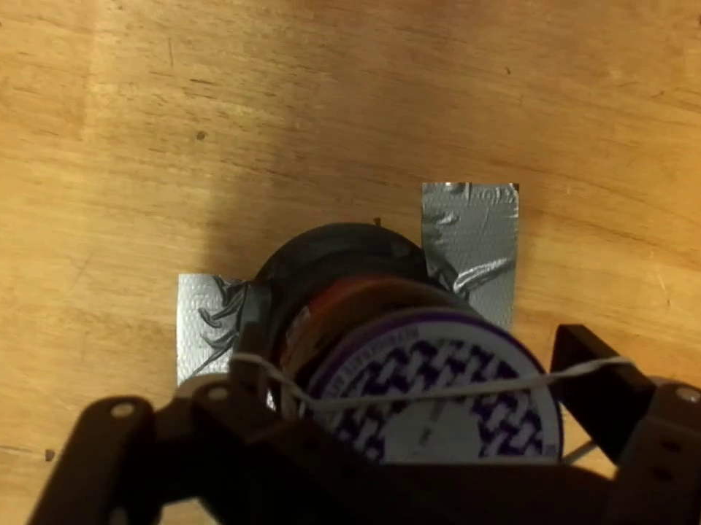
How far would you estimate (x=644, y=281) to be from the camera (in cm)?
28.3

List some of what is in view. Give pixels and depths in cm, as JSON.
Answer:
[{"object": "lid", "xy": [432, 429], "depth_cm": 13.3}, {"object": "elastic", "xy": [445, 393], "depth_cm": 13.3}]

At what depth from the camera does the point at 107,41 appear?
232mm

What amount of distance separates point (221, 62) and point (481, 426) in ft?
0.628

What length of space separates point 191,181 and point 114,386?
0.104 metres

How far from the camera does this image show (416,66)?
25.4 cm

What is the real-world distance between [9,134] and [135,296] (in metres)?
0.091

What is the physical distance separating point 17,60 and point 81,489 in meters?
0.217

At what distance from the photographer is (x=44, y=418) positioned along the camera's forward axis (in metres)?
0.243

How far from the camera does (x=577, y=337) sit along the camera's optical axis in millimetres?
151

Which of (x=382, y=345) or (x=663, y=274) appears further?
(x=663, y=274)

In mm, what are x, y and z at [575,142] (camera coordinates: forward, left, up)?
(270, -108, 58)

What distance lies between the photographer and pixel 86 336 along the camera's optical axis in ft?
0.796

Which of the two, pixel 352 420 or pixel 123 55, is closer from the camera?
pixel 352 420

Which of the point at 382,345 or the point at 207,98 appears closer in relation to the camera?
the point at 382,345

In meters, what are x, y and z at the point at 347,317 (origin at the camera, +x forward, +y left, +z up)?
(0.153, 0.001, -0.016)

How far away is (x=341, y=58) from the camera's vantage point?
0.814 ft

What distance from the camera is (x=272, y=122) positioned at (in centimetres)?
24.6
